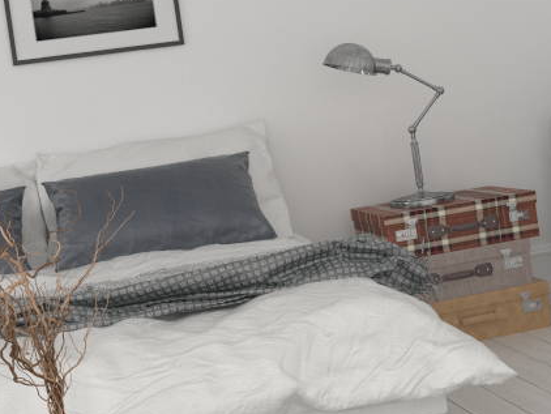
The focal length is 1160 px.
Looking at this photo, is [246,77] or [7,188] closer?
[7,188]

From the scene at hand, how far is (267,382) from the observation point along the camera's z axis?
2.74 meters

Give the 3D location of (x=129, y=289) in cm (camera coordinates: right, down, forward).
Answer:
(-39, 22, 319)

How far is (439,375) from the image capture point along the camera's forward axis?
109 inches

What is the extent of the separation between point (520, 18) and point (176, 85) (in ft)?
5.37

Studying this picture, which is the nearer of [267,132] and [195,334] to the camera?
[195,334]

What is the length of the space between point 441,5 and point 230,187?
4.83 feet

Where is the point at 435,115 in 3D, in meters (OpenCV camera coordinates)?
(0.73, -0.42, 5.27)

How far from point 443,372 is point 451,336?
121 millimetres

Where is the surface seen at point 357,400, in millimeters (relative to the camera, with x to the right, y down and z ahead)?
(194, 454, 2767)

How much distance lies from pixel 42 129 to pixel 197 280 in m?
1.98

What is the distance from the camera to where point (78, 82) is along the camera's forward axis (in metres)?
4.95

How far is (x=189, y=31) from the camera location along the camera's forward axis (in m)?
5.03

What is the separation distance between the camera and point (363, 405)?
9.09ft

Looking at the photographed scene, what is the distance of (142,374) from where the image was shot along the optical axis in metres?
2.75

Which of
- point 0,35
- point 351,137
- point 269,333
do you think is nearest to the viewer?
point 269,333

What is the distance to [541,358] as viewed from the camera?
418 cm

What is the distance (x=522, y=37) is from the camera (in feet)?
17.5

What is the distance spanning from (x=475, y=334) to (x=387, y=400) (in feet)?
6.29

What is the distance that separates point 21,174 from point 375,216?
1.46 metres

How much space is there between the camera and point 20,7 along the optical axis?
4.88 m

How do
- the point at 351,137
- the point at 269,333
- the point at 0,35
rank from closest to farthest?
the point at 269,333 < the point at 0,35 < the point at 351,137
